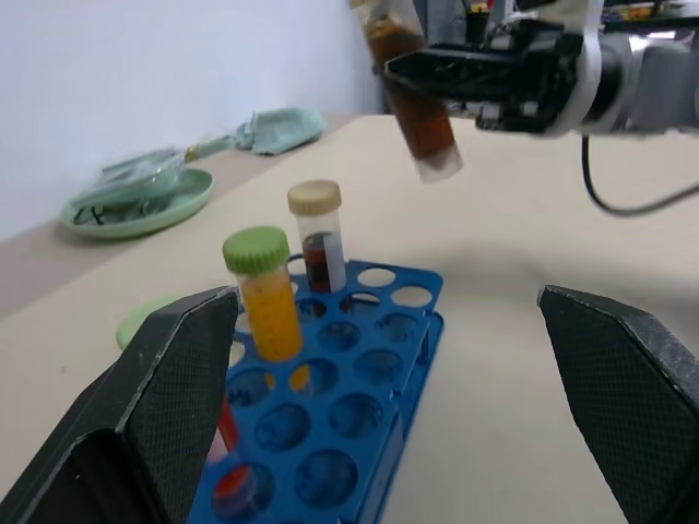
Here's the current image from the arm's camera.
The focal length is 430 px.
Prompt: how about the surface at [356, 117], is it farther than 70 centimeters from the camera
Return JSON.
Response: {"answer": true}

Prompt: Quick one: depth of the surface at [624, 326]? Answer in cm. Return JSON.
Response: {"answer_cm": 7.1}

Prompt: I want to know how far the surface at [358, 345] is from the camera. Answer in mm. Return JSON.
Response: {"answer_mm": 255}

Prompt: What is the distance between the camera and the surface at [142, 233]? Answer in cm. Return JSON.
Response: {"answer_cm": 52.8}

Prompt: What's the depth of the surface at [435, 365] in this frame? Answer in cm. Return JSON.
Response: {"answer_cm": 29.5}

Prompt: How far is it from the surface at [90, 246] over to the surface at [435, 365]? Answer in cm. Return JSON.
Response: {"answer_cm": 45.1}

